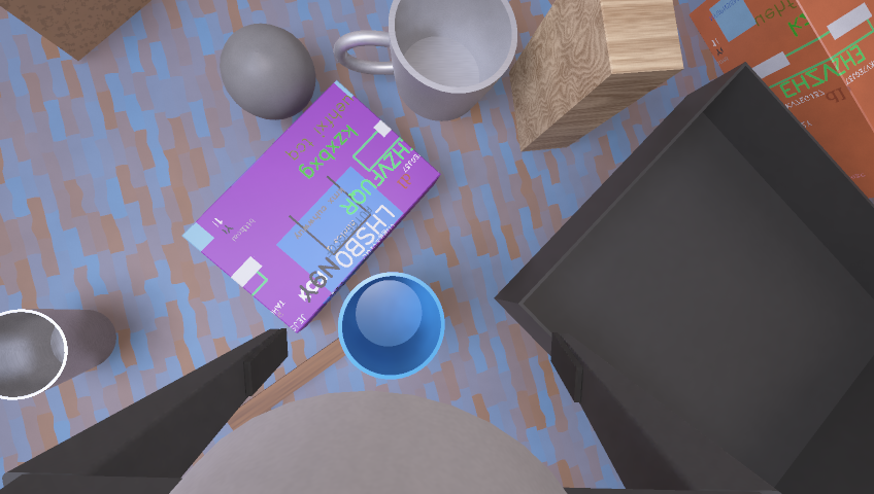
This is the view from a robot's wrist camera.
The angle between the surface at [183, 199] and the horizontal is 0°.
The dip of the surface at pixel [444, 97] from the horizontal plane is 86°.
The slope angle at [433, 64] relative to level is 0°.
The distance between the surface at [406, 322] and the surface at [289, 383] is 10.3 centimeters.
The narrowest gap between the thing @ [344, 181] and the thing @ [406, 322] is 1.1 centimeters.
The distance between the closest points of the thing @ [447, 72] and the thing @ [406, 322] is 12.9 centimeters.
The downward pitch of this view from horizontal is 81°.
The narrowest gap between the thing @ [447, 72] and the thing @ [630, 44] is 1.8 centimeters.
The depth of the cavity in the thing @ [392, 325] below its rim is 8.0 centimeters.
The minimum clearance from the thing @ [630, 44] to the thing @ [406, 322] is 14.9 centimeters.
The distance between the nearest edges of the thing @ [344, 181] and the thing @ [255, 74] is 0.7 centimeters.
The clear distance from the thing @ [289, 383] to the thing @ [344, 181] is 2.2 centimeters.
